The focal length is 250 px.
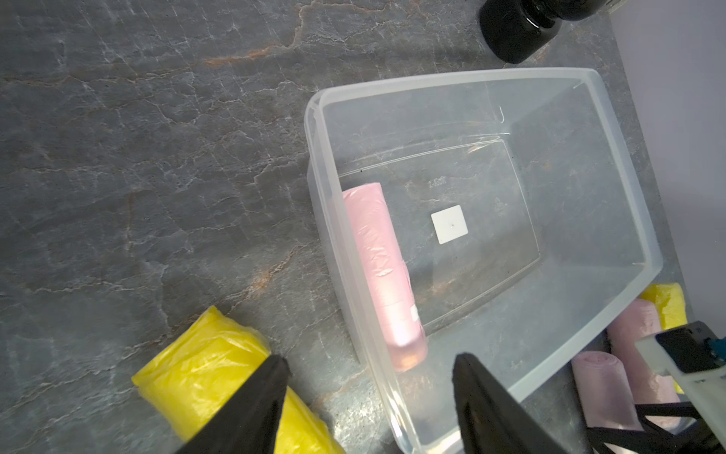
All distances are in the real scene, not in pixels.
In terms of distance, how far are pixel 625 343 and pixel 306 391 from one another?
387 millimetres

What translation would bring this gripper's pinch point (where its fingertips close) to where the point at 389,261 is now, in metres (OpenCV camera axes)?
(0.018, -0.025, 0.091)

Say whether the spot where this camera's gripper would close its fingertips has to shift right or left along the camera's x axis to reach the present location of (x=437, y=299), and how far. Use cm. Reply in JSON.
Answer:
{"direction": "right", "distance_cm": 7.1}

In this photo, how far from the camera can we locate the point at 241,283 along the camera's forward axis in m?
0.190

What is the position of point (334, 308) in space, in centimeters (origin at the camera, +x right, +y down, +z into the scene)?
(-2.6, 6.6, 21.2)

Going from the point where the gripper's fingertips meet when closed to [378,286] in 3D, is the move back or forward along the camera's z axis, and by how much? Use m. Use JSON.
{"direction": "forward", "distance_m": 0.084}

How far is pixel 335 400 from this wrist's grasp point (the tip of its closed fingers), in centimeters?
13.7

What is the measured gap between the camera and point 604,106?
0.790ft

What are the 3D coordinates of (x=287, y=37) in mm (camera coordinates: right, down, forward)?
(-71, -159, 232)

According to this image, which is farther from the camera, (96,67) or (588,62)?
(588,62)

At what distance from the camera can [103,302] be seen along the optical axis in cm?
15.9

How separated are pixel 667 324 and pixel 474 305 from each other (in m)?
0.297

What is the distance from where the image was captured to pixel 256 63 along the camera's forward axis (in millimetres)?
218

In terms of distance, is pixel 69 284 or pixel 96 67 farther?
pixel 96 67

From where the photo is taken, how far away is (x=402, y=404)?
0.123 metres

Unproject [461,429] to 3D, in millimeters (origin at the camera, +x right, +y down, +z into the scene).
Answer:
(33, 67, 88)

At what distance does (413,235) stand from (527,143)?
186 millimetres

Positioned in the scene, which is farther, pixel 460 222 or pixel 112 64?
pixel 460 222

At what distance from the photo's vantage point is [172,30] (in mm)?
196

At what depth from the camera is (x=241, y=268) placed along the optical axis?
191 millimetres

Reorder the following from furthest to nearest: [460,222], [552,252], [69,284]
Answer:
[552,252]
[460,222]
[69,284]

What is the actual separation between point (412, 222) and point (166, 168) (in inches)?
8.07

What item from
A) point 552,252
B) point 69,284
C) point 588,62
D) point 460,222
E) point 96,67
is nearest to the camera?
point 69,284

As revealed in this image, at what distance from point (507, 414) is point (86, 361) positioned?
22.5 cm

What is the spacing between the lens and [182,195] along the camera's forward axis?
0.602 feet

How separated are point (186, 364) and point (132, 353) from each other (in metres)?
0.061

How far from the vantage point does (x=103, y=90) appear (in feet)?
0.573
